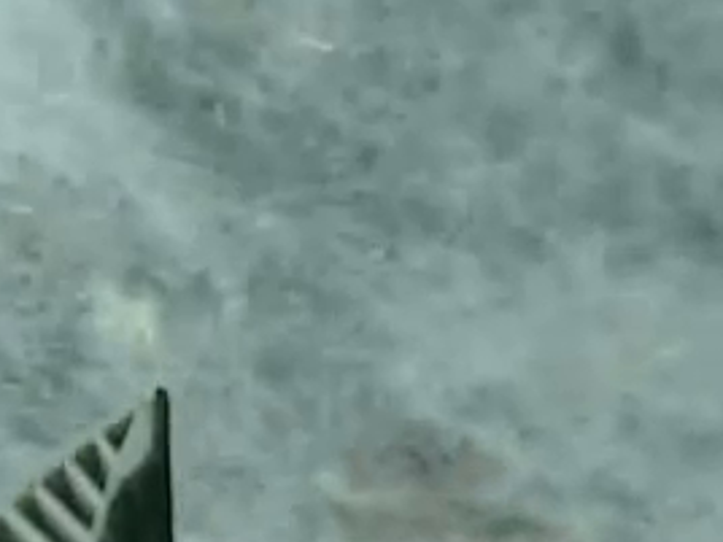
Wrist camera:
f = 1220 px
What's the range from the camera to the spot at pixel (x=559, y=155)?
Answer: About 12.1 centimeters from the camera.
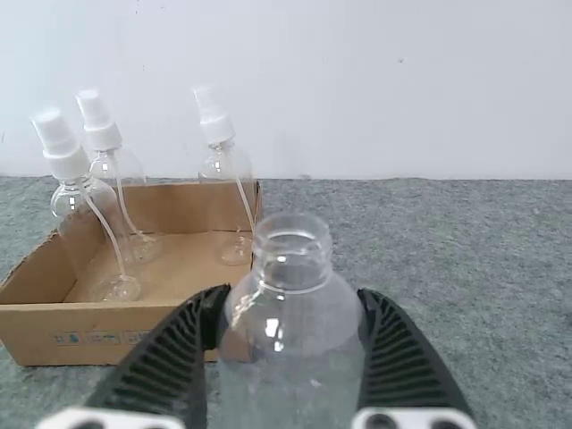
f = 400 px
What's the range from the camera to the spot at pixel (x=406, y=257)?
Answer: About 35.0 centimeters from the camera.
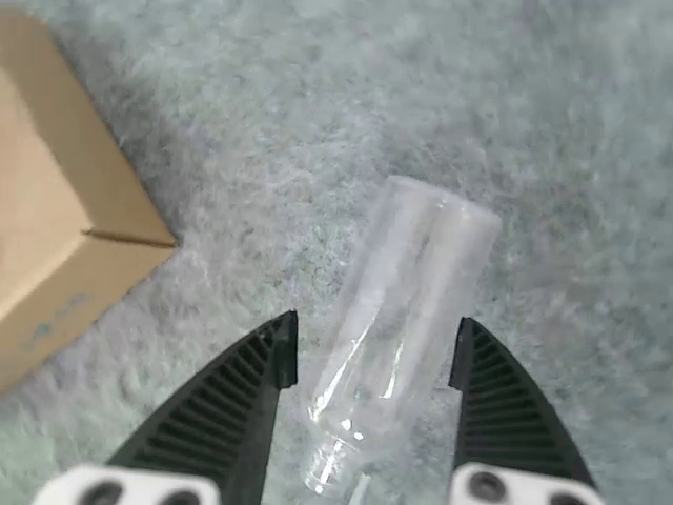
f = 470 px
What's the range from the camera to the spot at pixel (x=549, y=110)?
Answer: About 18.0 centimeters from the camera.
